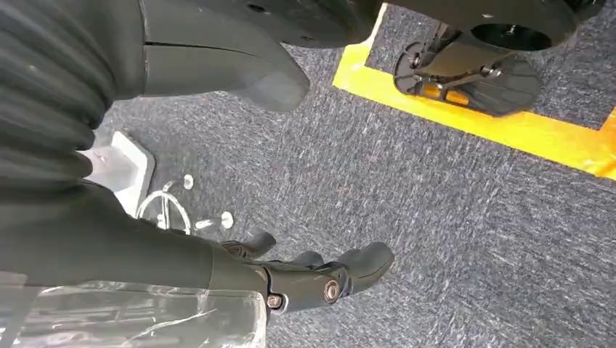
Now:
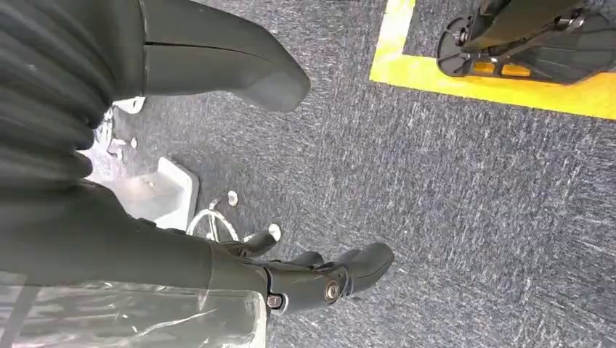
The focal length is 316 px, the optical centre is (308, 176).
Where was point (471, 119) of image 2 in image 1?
[416, 135]
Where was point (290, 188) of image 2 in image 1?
[247, 178]
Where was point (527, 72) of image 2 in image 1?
[466, 101]
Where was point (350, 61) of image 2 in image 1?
[316, 65]
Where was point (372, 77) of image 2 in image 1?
[335, 83]
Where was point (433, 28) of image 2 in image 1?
[394, 47]
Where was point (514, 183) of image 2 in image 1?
[445, 197]
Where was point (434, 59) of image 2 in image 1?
[392, 76]
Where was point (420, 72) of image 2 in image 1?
[378, 85]
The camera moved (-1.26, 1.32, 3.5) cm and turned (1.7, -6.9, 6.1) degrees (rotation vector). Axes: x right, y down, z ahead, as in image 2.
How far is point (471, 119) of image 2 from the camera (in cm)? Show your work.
Same point in image 1: (416, 135)
Lens distortion: small
Without the rotation = (416, 135) rotated by (-1.7, 6.9, -6.1) degrees = (455, 129)
Disparity in x = 455 − 471 = -16 px
Pixels from centre = 455 − 308 = 147 px
Depth = (focal length × move right − pixels from centre × move ahead) / disparity = (316 × (-1.26) − 147 × 3.5) / (-16) = (-398.16 − 514.5) / (-16) = -912.66 / (-16) = 57.0 cm
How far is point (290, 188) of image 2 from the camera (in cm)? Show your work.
Same point in image 1: (247, 178)
Lens distortion: small
Without the rotation = (247, 178) rotated by (-1.7, 6.9, -6.1) degrees = (287, 192)
Disparity in y = 192 − 188 = 4 px, too small to triangulate
Depth ≈ 88.1 cm
